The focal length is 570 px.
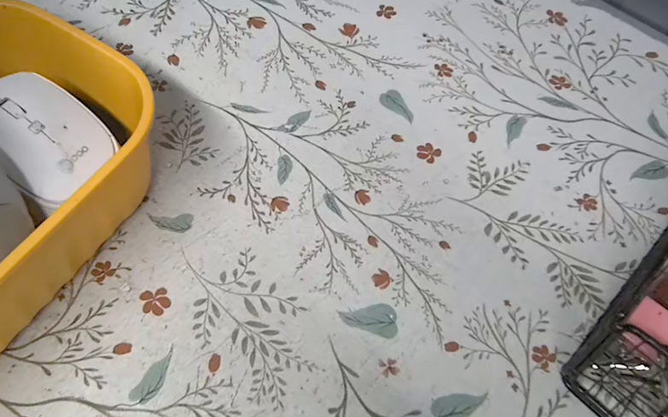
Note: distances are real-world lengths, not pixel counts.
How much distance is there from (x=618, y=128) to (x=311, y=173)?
229 mm

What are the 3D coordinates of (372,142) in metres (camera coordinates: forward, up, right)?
(0.394, 0.043, 0.026)

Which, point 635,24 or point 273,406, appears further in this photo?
point 635,24

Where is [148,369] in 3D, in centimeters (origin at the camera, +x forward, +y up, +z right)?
(29.5, -7.7, -9.6)

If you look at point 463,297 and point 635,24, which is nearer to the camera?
point 463,297

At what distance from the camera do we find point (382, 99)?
16.46 inches

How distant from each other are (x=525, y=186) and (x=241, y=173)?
188 mm

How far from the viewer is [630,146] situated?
16.37 inches

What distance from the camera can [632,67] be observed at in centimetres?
46.3

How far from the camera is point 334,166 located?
379 millimetres

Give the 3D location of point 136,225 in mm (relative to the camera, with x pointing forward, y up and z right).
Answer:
(340, -9, -118)

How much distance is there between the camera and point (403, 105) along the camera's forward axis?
416 mm

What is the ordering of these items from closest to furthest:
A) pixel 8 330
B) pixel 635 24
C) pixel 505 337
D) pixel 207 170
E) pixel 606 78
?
pixel 8 330 < pixel 505 337 < pixel 207 170 < pixel 606 78 < pixel 635 24

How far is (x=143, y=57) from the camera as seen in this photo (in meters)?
0.417

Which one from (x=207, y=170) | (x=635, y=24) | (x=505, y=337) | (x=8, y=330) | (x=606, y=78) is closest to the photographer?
(x=8, y=330)

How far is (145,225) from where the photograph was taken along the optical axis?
1.117ft

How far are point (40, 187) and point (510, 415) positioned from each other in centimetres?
26.8

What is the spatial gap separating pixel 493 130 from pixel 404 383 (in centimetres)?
19.1

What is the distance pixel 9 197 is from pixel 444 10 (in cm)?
35.4

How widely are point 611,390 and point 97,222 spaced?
0.276 meters

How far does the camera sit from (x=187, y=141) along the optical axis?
38.0cm

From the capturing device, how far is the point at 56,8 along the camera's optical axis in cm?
43.8
